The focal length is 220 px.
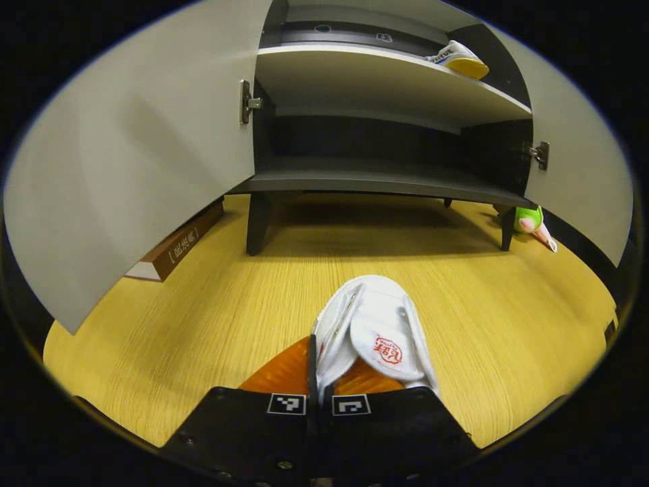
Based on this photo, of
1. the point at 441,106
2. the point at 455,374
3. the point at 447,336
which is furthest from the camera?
the point at 441,106

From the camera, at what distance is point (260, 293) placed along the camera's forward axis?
0.784ft

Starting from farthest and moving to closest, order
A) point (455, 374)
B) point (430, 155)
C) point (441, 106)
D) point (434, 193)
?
point (430, 155)
point (441, 106)
point (434, 193)
point (455, 374)

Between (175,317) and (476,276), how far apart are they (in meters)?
0.402

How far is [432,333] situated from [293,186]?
0.227 metres

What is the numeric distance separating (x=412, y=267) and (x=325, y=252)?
12.6 centimetres

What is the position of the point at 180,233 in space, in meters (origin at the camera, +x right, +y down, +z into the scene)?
(-0.234, -0.020, 0.297)

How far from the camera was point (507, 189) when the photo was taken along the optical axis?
0.962 feet

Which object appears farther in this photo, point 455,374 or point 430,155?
point 430,155

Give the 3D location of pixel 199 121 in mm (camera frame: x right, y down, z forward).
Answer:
(-91, -101, 115)

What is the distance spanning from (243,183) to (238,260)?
0.131 m

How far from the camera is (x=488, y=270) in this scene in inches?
10.48

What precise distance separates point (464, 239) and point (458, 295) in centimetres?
17.9

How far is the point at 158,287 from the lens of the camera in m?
0.231

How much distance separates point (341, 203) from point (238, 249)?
27.2 cm

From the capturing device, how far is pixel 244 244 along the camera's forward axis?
13.08 inches

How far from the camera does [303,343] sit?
0.126 m

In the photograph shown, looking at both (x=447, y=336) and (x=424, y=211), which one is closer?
(x=447, y=336)

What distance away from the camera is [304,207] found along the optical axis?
0.465m

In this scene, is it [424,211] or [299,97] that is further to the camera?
[424,211]

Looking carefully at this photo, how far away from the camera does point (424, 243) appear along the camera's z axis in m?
0.339

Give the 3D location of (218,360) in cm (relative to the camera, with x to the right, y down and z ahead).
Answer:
(-9.9, 12.1, 15.4)

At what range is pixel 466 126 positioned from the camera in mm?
369
